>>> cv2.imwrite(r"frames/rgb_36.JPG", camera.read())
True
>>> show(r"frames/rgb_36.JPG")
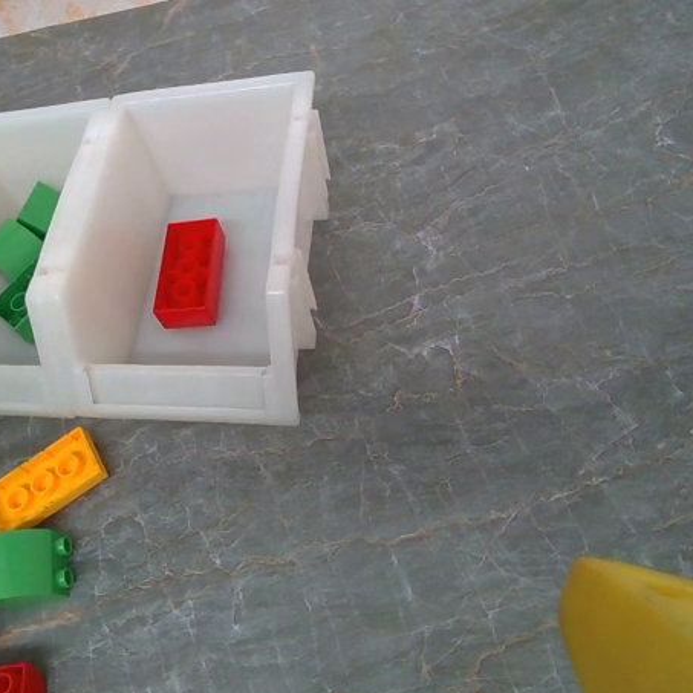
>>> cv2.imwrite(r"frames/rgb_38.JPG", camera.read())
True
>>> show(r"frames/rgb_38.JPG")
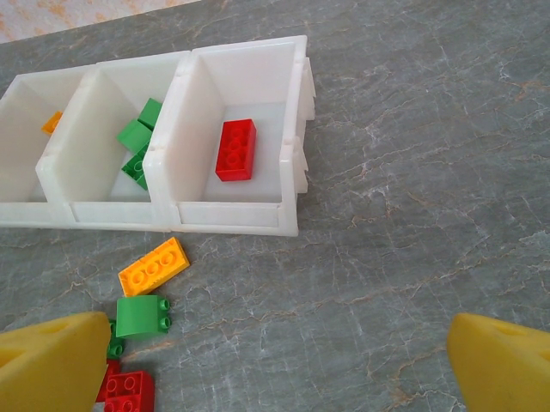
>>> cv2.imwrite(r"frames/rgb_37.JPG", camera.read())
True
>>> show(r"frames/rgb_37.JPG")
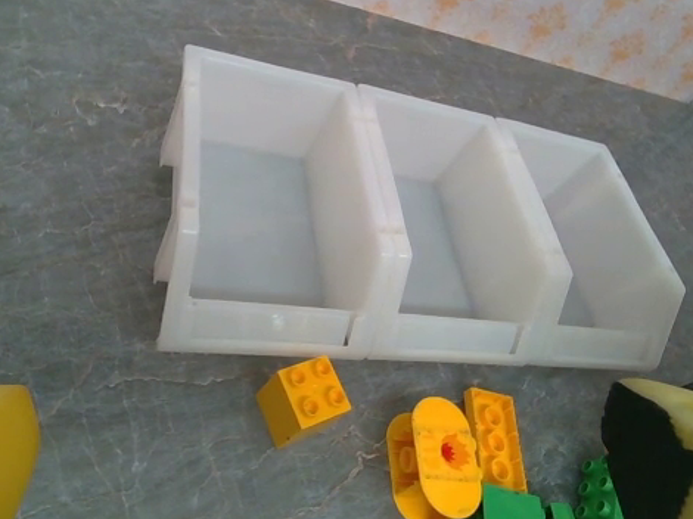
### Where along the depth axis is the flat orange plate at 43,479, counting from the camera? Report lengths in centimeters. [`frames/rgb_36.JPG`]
I'd say 32.0 centimetres.

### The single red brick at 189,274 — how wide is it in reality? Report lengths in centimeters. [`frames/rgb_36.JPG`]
About 3.7 centimetres across.

